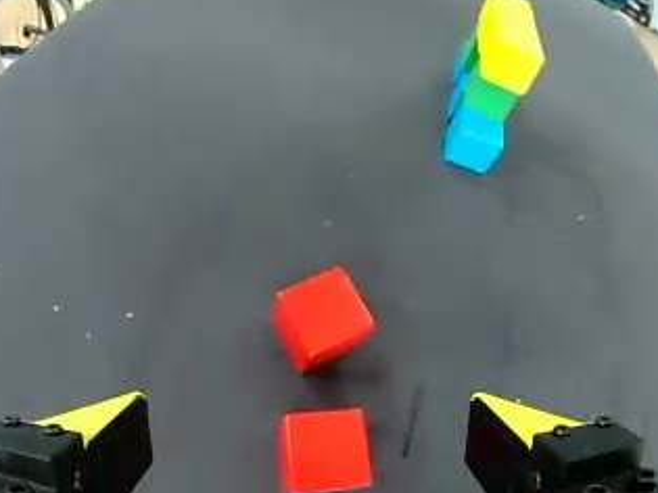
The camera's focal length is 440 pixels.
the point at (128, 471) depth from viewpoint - 3.4 inches
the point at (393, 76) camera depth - 12.5 inches
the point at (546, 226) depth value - 10.5 inches
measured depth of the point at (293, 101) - 11.0 inches
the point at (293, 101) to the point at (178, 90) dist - 3.0 inches
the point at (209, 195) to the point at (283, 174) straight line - 1.7 inches
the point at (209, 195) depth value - 9.0 inches
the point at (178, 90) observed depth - 10.6 inches
